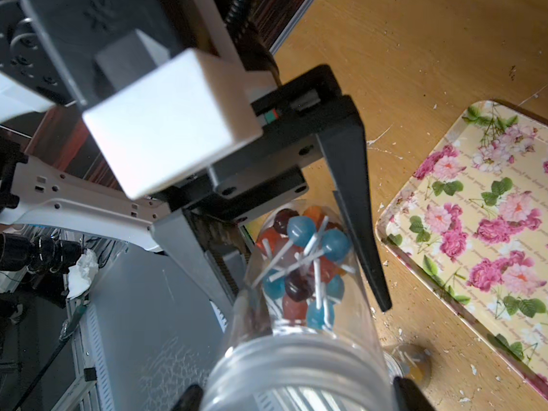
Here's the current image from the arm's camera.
**Of the point at [488, 251] and the point at [525, 368], is the latter farther from the camera?
A: Yes B: No**
B

**Of the point at [474, 68] and the point at [131, 51], is the latter farther from the camera?
A: Yes B: No**
B

**Of the point at [402, 28] and the point at [117, 299], is the latter farther from the camera?
A: No B: Yes**
B

**Need depth of the point at [301, 4] from the camera.
A: 28.8 inches B: 16.3 inches C: 50.8 inches**
A

